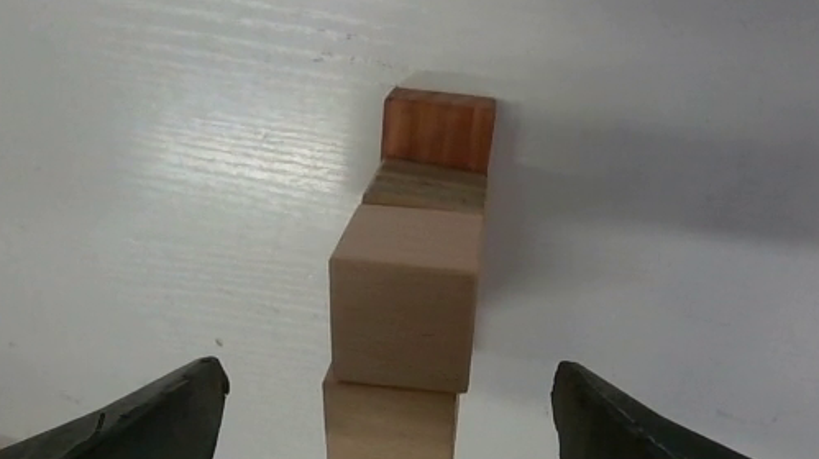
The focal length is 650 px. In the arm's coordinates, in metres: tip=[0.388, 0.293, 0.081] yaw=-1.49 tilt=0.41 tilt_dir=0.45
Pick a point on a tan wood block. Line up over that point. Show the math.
Tan wood block: at (389, 435)
Where the gripper would land: (386, 376)
Offset right in the picture: about 0.002 m
Offset up in the picture: about -0.010 m
Picture right, in the arm's axes = (cos(yaw), sin(yaw)) = (cos(-1.49), sin(-1.49)) = (0.081, -0.997)
Picture up, in the arm's axes = (-sin(yaw), cos(yaw)) = (0.997, 0.081)
Move = offset right * picture right + offset up * picture up = 0.002 * (0.081, -0.997) + (-0.010) * (0.997, 0.081) = (-0.010, -0.003) m
Target = tip + move = (0.388, 0.293) + (-0.010, -0.003) = (0.378, 0.290) m
Length of the move = sqrt((-0.010)^2 + (-0.003)^2) = 0.010 m
Lined up before the move (within 0.02 m)? 0.010 < 0.02, so yes
